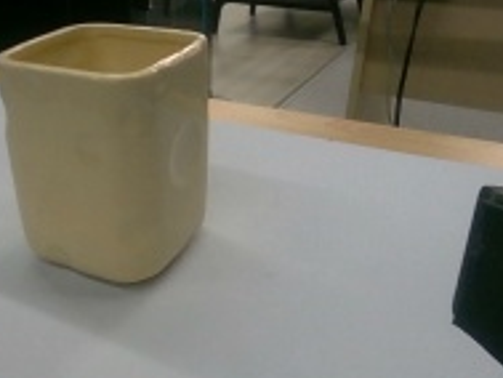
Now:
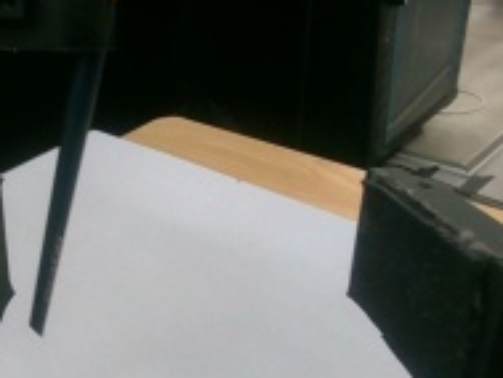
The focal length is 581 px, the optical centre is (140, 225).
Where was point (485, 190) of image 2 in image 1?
hidden
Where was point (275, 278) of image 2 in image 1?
out of view
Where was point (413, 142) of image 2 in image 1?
hidden
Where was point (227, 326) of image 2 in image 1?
out of view
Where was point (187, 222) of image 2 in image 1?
out of view
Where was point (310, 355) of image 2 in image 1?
out of view
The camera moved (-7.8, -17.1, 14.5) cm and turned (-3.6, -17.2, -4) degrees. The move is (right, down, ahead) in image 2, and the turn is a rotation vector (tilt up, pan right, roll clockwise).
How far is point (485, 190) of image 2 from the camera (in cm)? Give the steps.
Same point in image 1: hidden, so can't triangulate
Depth by eye ≈ 163.3 cm
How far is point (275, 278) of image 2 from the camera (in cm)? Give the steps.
Same point in image 1: out of view, so can't triangulate
Depth by eye ≈ 38.7 cm
